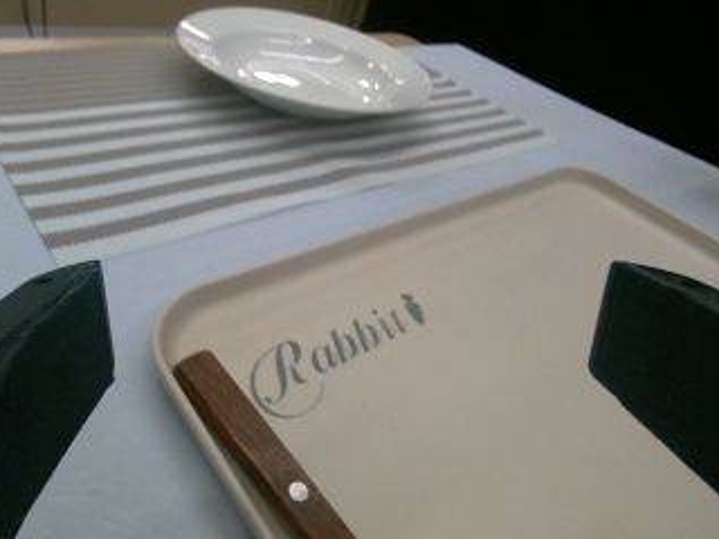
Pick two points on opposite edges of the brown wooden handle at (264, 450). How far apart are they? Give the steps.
True size ≈ 1.5 cm
Edges: (243, 468), (280, 439)
Apparent size = √((280 - 243)² + (468 - 439)²) = 47 px
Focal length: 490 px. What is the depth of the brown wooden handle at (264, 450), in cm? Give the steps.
Depth = focal length · true size / apparent size = 490 · 1.5 / 47 = 15.6 cm
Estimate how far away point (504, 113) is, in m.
0.496
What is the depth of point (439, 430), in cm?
19.2
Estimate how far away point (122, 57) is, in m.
0.409
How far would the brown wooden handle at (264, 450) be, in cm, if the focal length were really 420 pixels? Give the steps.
Depth = focal length · true size / apparent size = 420 · 1.5 / 47 = 13.4 cm
